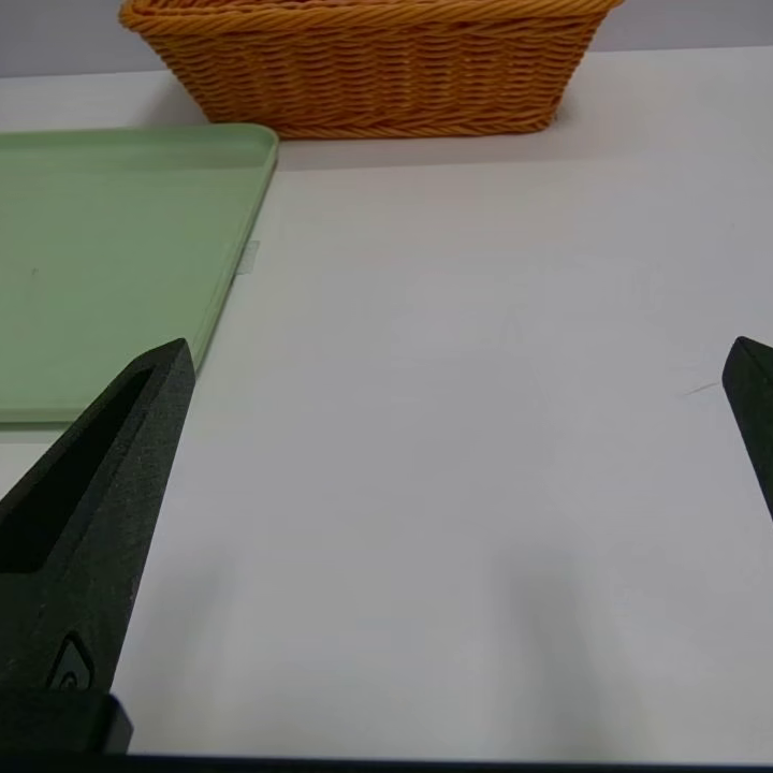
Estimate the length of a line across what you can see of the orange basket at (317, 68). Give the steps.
Real span ~ 24.0 cm
Edge pixels: (171, 69), (573, 69)
Span in pixels = 573 - 171 = 402 px
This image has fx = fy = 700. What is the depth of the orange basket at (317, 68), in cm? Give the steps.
Depth = focal length * real span / span in pixels = 700 * 24.0 / 402 = 41.8 cm
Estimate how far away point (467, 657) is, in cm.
19.1
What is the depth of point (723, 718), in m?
0.175
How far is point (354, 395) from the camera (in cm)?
27.3
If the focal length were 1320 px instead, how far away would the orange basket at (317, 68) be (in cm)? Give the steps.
Depth = focal length * real span / span in pixels = 1320 * 24.0 / 402 = 78.8 cm
